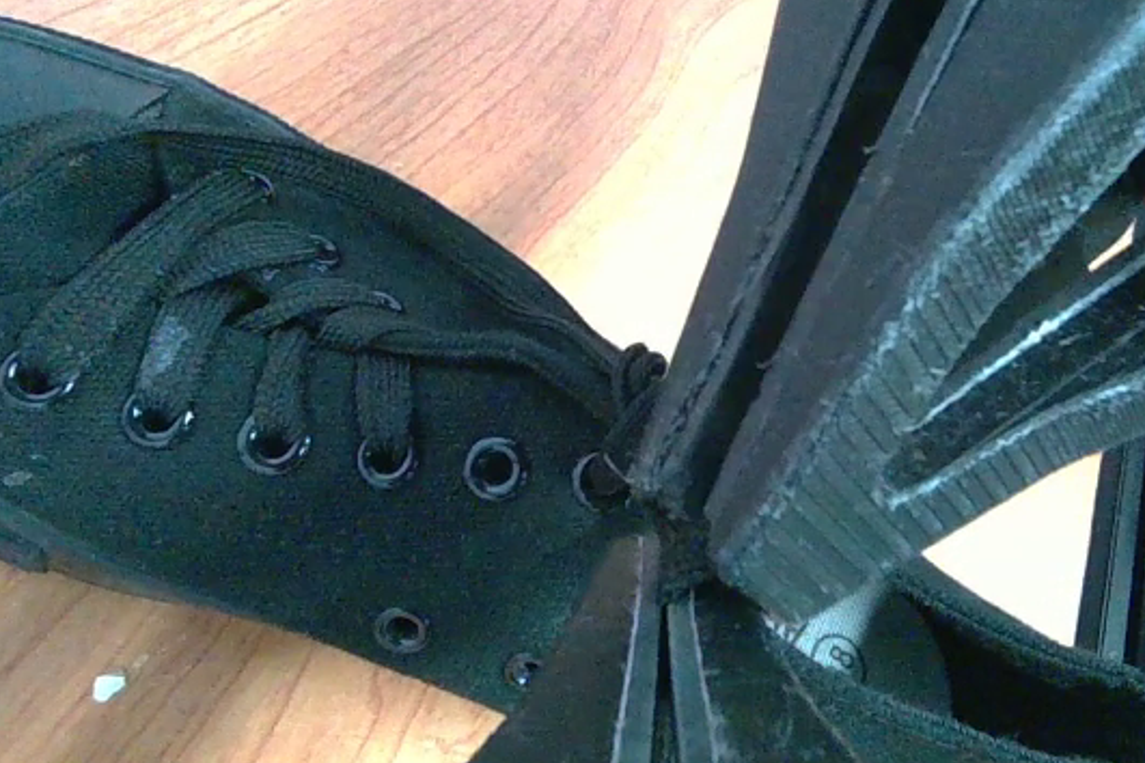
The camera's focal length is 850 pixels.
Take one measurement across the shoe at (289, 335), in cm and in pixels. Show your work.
Actual span: about 7.9 cm
Opposite edges: (210, 604), (343, 156)
Span in the image = sqrt((343 - 210)^2 + (604 - 156)^2) = 467 px
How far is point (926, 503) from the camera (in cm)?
7.5
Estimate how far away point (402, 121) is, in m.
0.217
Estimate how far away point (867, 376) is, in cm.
6.5
